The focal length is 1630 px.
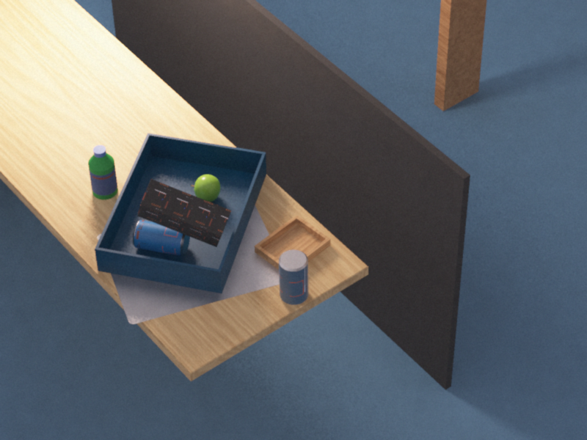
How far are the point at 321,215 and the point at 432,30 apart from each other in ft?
3.867

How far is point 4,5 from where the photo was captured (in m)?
4.485

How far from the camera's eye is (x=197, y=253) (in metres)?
3.831

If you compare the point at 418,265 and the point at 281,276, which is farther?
the point at 418,265

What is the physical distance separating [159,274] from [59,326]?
90.7 cm

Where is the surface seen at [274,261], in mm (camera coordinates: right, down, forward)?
(-45, 96, 3790)

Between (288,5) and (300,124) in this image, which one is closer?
(300,124)

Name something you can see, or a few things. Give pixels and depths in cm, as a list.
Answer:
- bottle [103, 174]: 389.9 cm
- box [183, 213]: 372.1 cm

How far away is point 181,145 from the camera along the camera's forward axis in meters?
4.006

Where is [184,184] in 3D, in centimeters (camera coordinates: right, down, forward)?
(-26.6, -8.7, 399.0)

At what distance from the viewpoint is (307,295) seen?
3719 millimetres

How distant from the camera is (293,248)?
383.6 cm

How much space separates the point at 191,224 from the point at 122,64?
75.9 centimetres

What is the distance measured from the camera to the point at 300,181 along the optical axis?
4527 mm

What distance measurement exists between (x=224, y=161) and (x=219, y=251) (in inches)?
11.04

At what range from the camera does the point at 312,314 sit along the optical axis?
15.063ft

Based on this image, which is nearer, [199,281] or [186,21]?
[199,281]

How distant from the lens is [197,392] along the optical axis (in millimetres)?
4406
